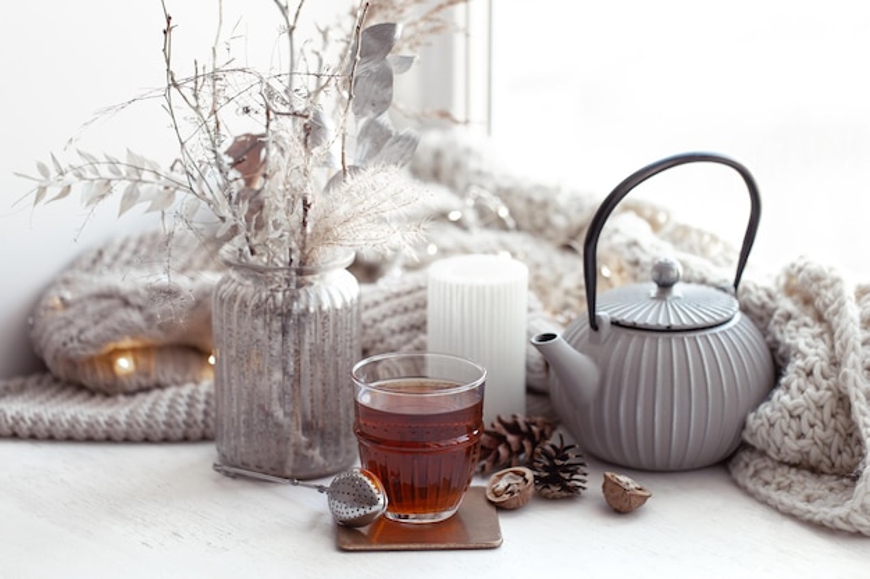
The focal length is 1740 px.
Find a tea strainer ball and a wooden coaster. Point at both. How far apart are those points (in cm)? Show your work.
Tea strainer ball: at (339, 493), depth ~ 104.2 cm
Wooden coaster: at (430, 535), depth ~ 103.5 cm
Gap across the image ~ 5.9 cm
Depth gap = 104.2 - 103.5 = 0.7 cm
Distance = sqrt(gap across the image**2 + depth gap**2) = sqrt(5.9**2 + 0.7**2) = 5.9 cm
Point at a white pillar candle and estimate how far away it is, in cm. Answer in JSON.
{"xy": [482, 322], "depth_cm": 116.1}
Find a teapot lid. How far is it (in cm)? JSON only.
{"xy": [667, 303], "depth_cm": 111.6}
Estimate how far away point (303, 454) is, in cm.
111.3
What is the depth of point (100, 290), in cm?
121.0
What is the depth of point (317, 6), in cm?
135.9
